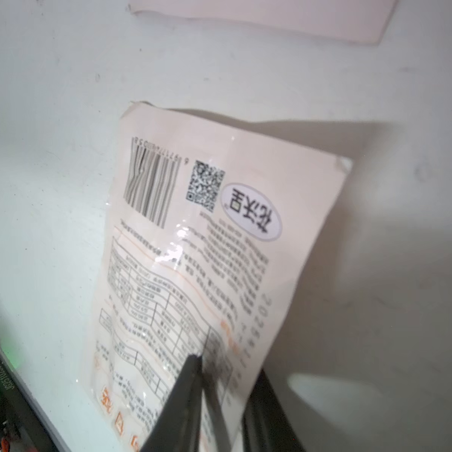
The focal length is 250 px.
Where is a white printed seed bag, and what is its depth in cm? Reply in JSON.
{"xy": [223, 196], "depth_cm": 8.5}
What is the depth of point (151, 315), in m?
0.112
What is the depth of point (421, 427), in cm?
6.9
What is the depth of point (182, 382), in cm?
7.9
